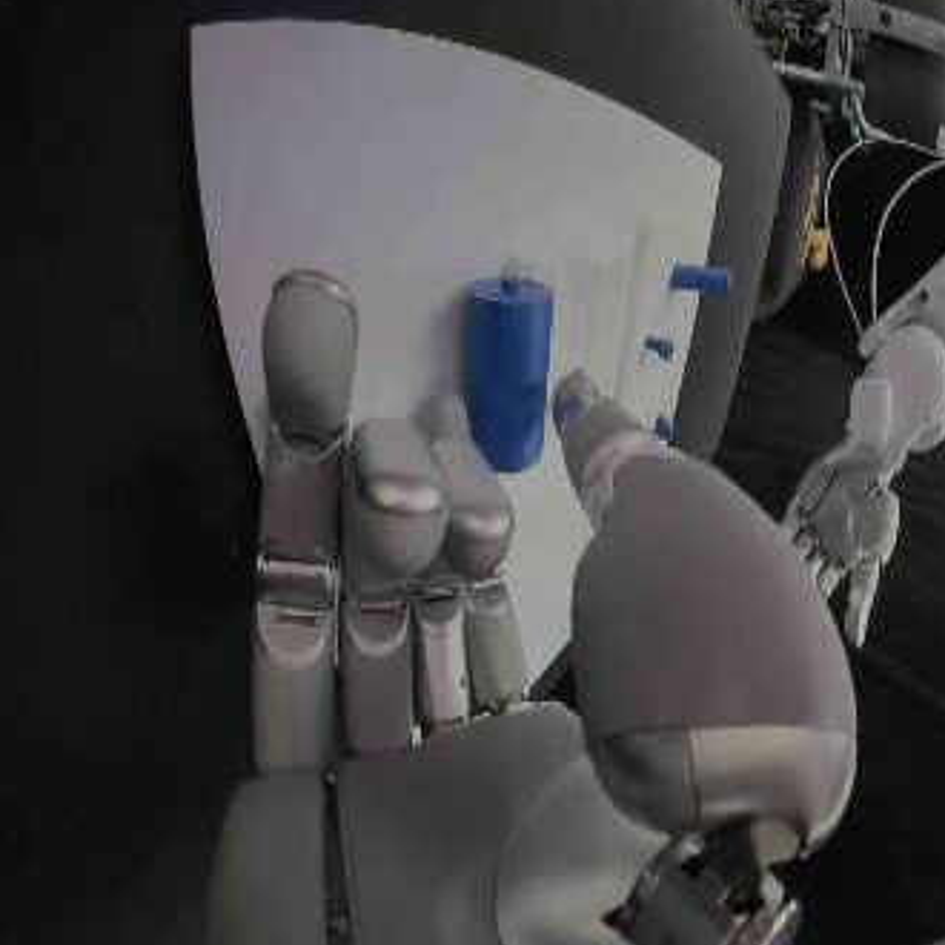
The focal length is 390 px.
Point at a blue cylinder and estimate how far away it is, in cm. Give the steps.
Pixel: (508, 367)
Endpoints: (462, 375), (548, 375)
Apparent size = 548 - 462 = 86 px
Real size ~ 3.3 cm
Depth = focal length * real size / apparent size = 390 * 3.3 / 86 = 15.0 cm
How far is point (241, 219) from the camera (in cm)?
7.6
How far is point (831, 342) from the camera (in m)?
2.369
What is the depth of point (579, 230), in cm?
18.0
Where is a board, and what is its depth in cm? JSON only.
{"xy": [405, 144], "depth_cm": 10.2}
